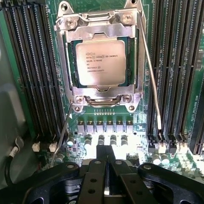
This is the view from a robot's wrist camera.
For a 6 centimetres opening, is the cpu seen at <100, 59> narrow enough? Write 1 for yes and 0 for no.
1
